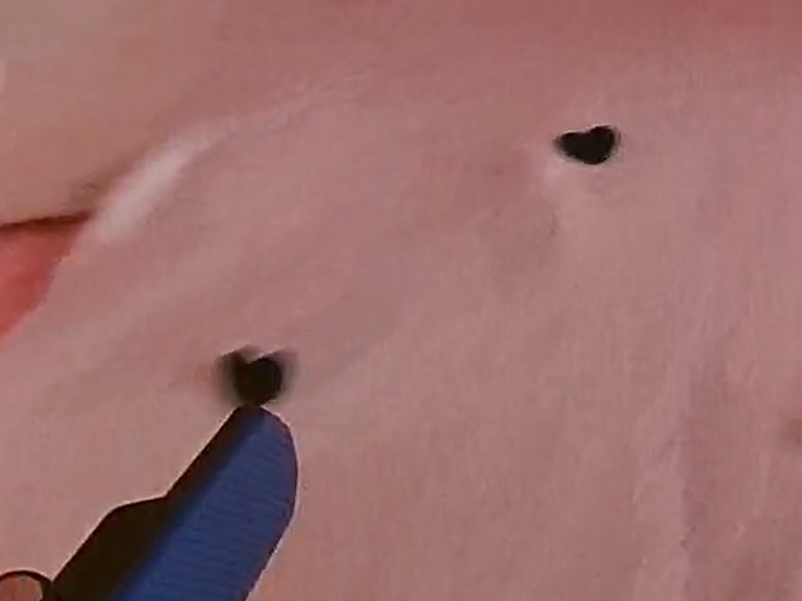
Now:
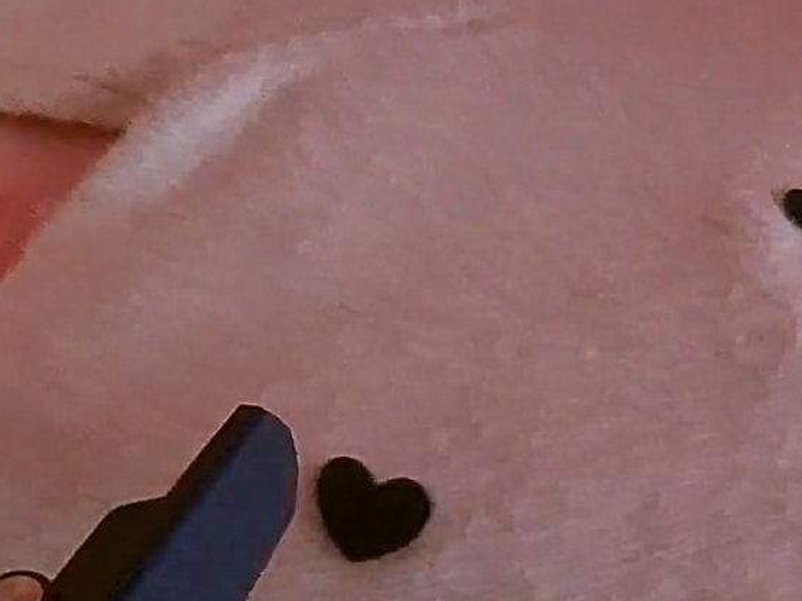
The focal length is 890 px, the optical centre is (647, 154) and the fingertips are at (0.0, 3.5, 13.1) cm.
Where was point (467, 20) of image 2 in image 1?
[325, 80]
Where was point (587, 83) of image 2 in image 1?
[413, 102]
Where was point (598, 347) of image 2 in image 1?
[441, 289]
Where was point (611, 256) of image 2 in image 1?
[444, 222]
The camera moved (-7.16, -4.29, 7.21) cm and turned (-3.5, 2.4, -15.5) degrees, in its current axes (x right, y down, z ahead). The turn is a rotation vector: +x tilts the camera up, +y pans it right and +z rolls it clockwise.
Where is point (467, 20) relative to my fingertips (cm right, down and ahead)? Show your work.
Match in image 1: (325, 80)
Lens distortion: too large to triangulate
Depth by eye ≈ 23.7 cm
Right of the camera = (x - centre x) * depth / focal length = (467 - 647) * 23.7 / 890 = -4.8 cm
Down from the camera = (y - centre y) * depth / focal length = (20 - 154) * 23.7 / 890 = -3.6 cm
From the fingertips = (right, down, depth) - fingertips = (-4.8, -3.6, 23.7) - (0.0, 3.5, 13.1) = (-4.8, -7.1, 10.6) cm
Is that point where the fingertips would close? no
